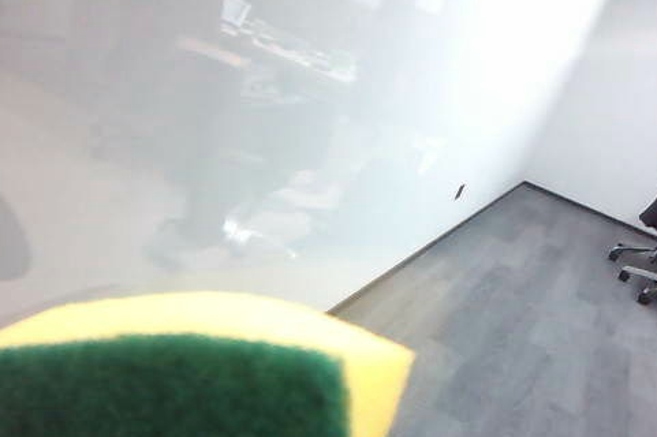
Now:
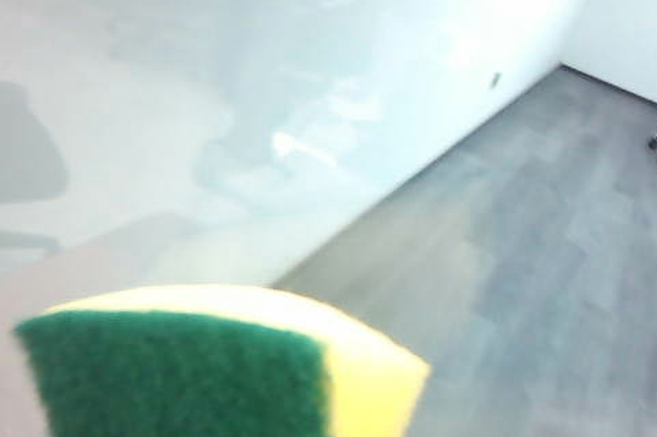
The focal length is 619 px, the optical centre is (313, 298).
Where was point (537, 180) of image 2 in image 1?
[503, 286]
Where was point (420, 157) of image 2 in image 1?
[388, 259]
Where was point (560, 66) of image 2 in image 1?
[523, 182]
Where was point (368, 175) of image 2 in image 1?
[335, 272]
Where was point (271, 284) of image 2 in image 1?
hidden
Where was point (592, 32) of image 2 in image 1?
[552, 153]
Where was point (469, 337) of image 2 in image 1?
[435, 436]
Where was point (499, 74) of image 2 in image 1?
[464, 185]
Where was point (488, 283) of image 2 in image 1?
[455, 382]
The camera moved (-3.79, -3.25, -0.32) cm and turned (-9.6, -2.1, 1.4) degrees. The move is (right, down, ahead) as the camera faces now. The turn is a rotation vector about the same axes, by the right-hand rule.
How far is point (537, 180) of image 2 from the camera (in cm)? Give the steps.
Match in image 1: (503, 286)
Lens distortion: small
With the camera's turn undone = (503, 286) rotated by (9.6, 2.1, -1.4) degrees = (530, 175)
Parallax in x = 530 - 537 = -7 px, too small to triangulate
Depth ≈ 327.6 cm
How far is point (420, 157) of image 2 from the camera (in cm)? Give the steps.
Match in image 1: (388, 259)
Lens distortion: small
With the camera's turn undone = (388, 259) rotated by (9.6, 2.1, -1.4) degrees = (411, 150)
Parallax in x = 411 - 420 = -9 px, too small to triangulate
Depth ≈ 271.5 cm
